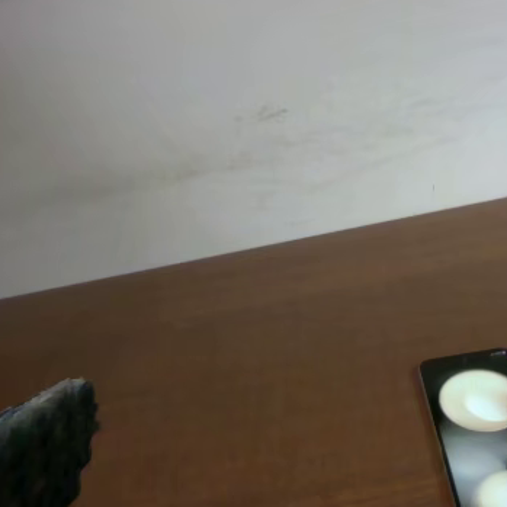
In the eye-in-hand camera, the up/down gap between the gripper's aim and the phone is 6.8 in down.
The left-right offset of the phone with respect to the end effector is 3.9 in right.
